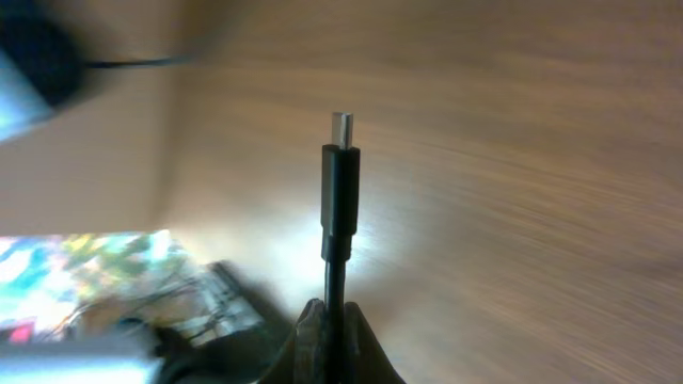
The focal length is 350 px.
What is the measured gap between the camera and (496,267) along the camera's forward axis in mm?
243

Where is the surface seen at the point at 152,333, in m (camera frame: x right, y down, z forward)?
(-0.196, 0.150, 0.361)

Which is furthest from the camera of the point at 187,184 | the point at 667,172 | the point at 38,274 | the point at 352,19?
the point at 38,274

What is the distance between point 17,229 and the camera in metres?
0.641

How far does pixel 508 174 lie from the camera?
23.6 centimetres

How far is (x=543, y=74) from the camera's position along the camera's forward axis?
0.720 ft

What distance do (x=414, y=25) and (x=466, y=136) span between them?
10.8cm

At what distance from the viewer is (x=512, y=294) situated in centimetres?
23.5

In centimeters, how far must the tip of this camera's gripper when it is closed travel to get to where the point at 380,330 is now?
25.0

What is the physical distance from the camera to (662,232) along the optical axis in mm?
180

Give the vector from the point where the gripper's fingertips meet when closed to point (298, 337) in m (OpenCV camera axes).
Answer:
(-0.008, -0.005, -0.024)

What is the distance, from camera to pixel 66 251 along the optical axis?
1.999 meters

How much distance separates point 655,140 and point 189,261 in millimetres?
694

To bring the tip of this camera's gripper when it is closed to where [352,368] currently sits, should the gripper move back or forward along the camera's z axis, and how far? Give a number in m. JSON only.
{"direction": "back", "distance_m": 0.035}

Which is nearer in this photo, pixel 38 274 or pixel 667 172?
pixel 667 172

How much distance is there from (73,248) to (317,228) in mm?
2259

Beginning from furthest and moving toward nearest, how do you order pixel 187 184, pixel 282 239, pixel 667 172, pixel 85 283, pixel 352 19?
pixel 85 283, pixel 187 184, pixel 282 239, pixel 352 19, pixel 667 172

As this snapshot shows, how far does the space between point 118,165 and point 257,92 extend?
44.8 centimetres

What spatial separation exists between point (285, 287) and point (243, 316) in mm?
76

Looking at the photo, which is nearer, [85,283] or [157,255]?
[85,283]

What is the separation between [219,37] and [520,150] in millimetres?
510

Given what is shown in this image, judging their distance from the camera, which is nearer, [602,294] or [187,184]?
[602,294]

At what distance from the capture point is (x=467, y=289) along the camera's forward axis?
0.850 feet

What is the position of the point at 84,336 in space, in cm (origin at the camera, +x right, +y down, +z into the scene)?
(-23.1, 13.3, 31.2)

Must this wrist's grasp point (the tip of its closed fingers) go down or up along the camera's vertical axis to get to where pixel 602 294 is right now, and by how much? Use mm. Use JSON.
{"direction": "down", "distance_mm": 25}

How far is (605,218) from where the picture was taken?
0.197 metres

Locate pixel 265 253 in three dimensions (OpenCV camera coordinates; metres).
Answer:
(-0.099, 0.084, 0.469)
